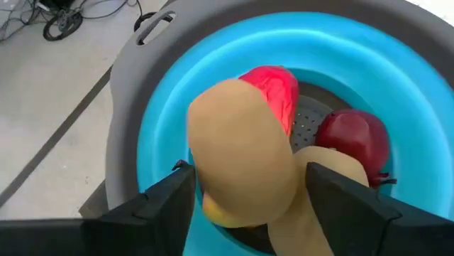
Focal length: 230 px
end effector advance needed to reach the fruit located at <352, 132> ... 37 mm.
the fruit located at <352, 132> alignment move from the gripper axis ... Right: 67 mm, up: 5 mm.
